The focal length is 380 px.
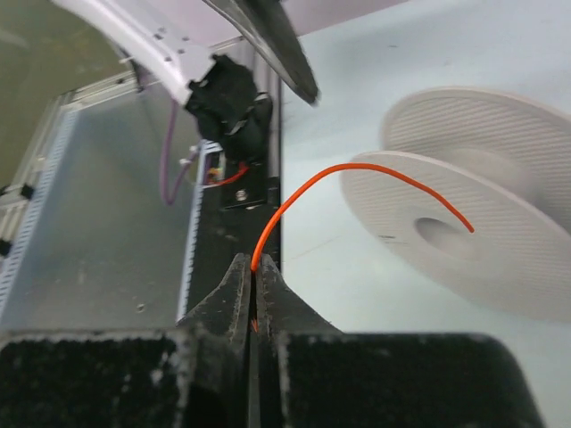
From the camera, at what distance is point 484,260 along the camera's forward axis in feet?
0.974

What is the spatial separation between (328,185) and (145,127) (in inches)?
15.58

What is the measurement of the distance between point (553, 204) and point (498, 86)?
10.18 inches

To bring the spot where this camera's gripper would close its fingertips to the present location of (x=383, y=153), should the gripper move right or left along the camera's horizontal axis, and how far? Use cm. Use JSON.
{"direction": "right", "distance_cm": 7.8}

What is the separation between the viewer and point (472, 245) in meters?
0.297

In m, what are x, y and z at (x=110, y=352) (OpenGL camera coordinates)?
(-0.015, -0.012, -0.032)

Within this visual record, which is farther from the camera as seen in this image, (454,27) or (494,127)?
(454,27)

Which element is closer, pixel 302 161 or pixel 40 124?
pixel 302 161

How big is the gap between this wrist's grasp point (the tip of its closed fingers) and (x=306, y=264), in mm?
309

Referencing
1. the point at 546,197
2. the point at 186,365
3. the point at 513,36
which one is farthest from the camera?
the point at 513,36

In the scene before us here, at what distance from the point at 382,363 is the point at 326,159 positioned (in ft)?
1.644

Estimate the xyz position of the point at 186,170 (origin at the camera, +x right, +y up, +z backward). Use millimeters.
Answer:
(-158, 68, -598)

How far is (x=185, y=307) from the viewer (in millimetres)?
471

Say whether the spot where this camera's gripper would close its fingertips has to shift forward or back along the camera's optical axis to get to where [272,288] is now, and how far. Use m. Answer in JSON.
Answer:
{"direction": "back", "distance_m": 0.046}

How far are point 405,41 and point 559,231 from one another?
0.459 metres

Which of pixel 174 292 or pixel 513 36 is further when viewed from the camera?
pixel 513 36

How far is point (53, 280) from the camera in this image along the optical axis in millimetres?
575

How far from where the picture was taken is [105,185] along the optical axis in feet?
2.143

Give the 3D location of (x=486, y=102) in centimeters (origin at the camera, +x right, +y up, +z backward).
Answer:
(13.2, 7.3, -26.3)

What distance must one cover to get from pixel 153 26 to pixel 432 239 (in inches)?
14.79

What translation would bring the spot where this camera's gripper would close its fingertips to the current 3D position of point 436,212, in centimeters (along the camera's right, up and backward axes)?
(12.1, 1.9, -13.7)

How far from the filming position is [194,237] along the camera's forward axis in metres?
0.524

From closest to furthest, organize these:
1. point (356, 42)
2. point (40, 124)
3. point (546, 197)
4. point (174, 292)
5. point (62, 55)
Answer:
point (546, 197) < point (174, 292) < point (356, 42) < point (40, 124) < point (62, 55)

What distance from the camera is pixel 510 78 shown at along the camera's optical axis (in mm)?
496

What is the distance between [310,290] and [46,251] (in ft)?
1.532

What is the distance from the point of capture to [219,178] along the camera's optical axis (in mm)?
564

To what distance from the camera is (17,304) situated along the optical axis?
57.3cm
